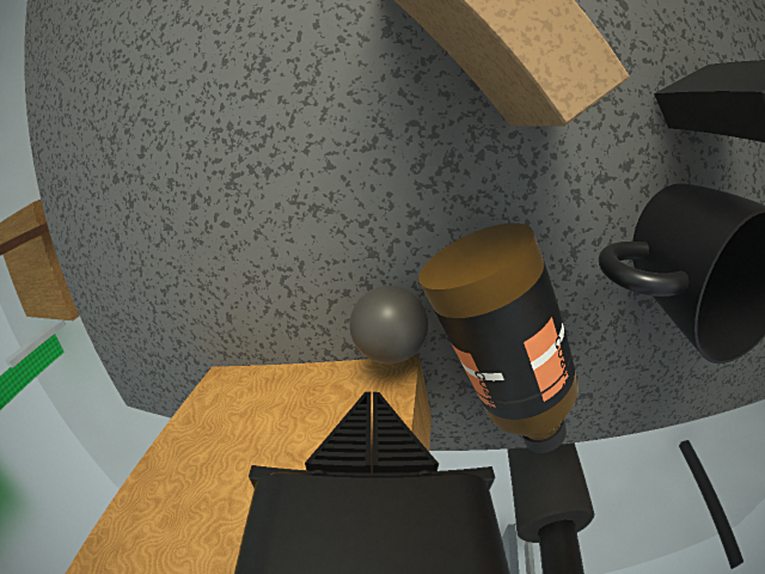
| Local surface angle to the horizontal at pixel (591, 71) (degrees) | 0 |
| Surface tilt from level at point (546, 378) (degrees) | 22 |
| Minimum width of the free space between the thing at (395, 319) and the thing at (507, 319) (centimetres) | 0.8 |
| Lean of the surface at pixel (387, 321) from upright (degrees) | 52 |
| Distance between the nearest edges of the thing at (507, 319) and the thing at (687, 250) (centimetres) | 2.6 |
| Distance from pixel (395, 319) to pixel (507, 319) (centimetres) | 5.5 |
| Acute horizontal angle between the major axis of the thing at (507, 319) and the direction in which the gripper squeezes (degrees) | 60 |
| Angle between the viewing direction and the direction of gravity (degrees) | 27 |
